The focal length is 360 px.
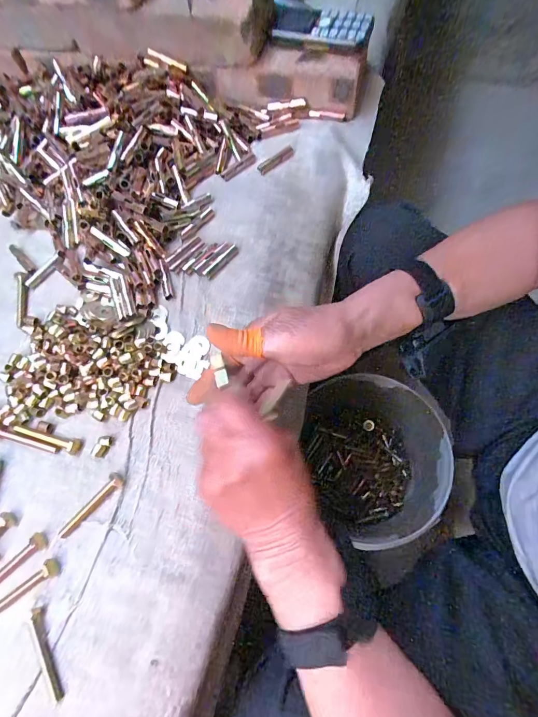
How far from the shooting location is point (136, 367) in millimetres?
351

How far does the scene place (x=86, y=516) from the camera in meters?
0.314

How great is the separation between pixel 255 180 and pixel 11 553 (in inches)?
17.29

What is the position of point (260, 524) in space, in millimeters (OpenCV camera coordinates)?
(-6, 118, 258)

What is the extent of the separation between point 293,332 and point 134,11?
448 mm

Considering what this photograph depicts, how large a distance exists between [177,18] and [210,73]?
6.1 cm

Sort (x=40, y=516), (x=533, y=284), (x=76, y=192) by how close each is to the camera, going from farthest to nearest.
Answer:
(x=76, y=192) → (x=533, y=284) → (x=40, y=516)

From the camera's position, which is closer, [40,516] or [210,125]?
[40,516]

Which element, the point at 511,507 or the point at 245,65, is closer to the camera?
the point at 511,507

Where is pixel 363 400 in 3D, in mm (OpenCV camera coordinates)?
(197, 87, 758)

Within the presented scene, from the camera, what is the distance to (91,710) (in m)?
0.265

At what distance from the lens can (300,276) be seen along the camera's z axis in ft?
1.297

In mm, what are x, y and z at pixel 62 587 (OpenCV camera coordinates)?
(-168, 186, 296)

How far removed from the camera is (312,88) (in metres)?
0.428

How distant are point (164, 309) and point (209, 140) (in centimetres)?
21.1

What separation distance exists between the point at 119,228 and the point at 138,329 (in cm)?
11.3

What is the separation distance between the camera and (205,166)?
1.402 feet

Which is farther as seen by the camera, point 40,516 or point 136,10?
point 136,10

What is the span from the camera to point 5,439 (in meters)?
0.337

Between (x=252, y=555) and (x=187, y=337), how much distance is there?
0.209 meters

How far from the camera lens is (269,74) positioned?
43.8 centimetres

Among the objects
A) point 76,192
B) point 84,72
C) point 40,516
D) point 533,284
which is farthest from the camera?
point 84,72

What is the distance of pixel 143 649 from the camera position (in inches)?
10.90
